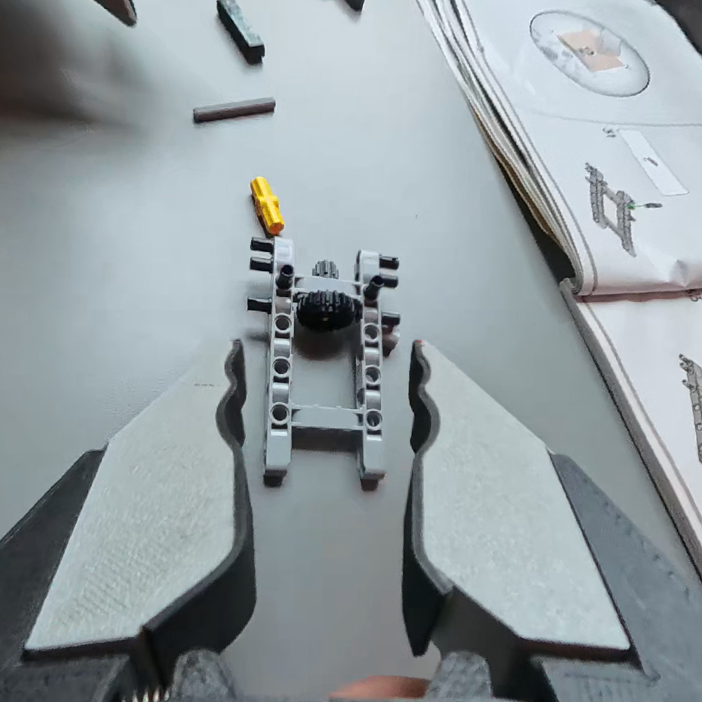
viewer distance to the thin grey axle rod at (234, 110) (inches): 9.2
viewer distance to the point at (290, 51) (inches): 10.7
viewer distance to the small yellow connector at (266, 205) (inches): 8.1
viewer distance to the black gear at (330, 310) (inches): 7.0
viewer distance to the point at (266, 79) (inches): 10.1
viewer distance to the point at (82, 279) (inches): 6.9
